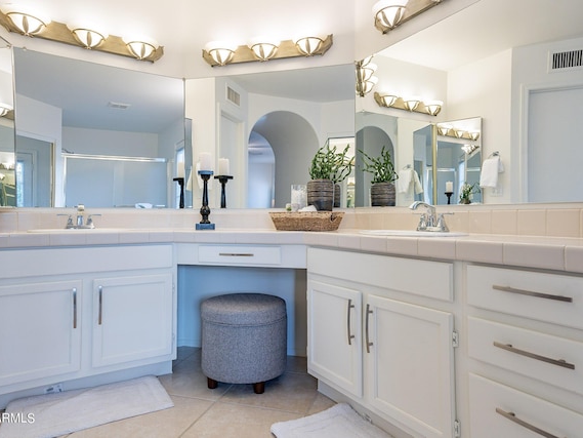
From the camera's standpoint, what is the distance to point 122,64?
8.14 feet

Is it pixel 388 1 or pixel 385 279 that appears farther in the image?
pixel 388 1

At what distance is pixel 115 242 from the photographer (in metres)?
1.89

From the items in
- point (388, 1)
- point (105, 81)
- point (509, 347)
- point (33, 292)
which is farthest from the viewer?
point (105, 81)

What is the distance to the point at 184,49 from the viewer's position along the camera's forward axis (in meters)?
2.61

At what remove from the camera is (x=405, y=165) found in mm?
2055

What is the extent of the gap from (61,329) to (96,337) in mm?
159

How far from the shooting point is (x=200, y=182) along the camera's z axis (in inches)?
101

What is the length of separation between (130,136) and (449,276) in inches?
84.8

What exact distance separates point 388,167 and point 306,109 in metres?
0.67

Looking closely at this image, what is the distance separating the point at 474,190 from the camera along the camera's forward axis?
169cm

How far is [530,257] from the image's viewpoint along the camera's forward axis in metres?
0.98

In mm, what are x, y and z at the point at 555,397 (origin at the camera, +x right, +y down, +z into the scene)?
(654, 441, 943)

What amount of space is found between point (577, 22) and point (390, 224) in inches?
44.8

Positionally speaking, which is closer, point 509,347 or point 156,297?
point 509,347

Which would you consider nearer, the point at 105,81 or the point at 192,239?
the point at 192,239

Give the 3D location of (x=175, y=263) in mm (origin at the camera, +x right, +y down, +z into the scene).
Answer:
(-630, 240, 2062)

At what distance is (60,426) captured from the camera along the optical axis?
5.19ft

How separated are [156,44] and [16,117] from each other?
0.96m

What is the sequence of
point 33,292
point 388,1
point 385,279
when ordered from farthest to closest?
point 388,1 → point 33,292 → point 385,279

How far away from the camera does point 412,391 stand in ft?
4.36

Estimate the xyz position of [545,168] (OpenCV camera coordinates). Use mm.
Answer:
(965, -191, 1447)

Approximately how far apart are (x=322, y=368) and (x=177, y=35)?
2.32 metres
